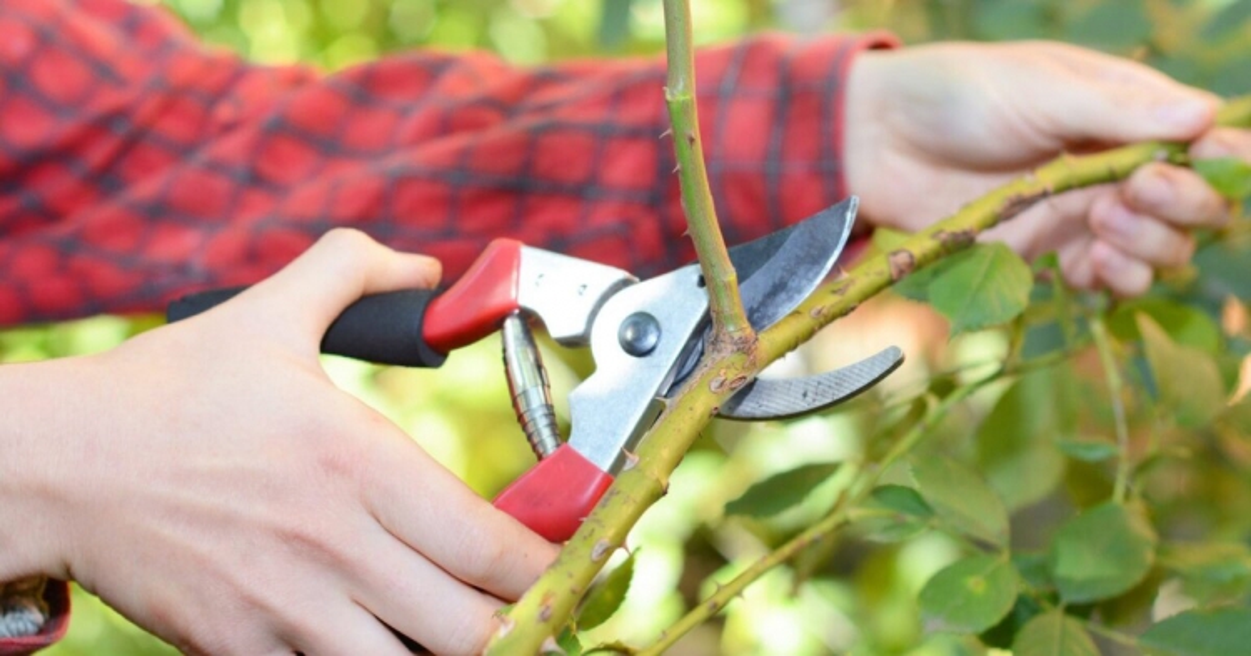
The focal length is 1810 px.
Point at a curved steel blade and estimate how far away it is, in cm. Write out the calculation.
Pixel: (809, 389)
Edge pixels: (718, 414), (903, 363)
Apparent size = √((903 - 718)² + (414 - 363)²) = 192 px
Physical size ≈ 5.0 cm
Distance = focal length · physical size / apparent size = 1810 · 5.0 / 192 = 47.1 cm
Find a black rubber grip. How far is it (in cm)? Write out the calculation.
Pixel: (356, 324)
Edge pixels: (172, 304), (446, 354)
Apparent size = √((446 - 172)² + (354 - 304)²) = 279 px
Physical size ≈ 7.8 cm
Distance = focal length · physical size / apparent size = 1810 · 7.8 / 279 = 50.6 cm
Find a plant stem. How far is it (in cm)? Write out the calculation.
Pixel: (1116, 404)
Edge pixels: (1101, 317), (1123, 501)
Apparent size = √((1123 - 1101)² + (501 - 317)²) = 185 px
Physical size ≈ 5.9 cm
Distance = focal length · physical size / apparent size = 1810 · 5.9 / 185 = 57.7 cm
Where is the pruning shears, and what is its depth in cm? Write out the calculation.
Pixel: (619, 349)
Edge pixels: (169, 319), (894, 349)
Apparent size = √((894 - 169)² + (349 - 319)²) = 726 px
Physical size ≈ 19.7 cm
Distance = focal length · physical size / apparent size = 1810 · 19.7 / 726 = 49.1 cm
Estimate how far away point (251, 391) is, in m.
0.472
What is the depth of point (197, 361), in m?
0.482
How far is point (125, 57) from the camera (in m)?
0.781
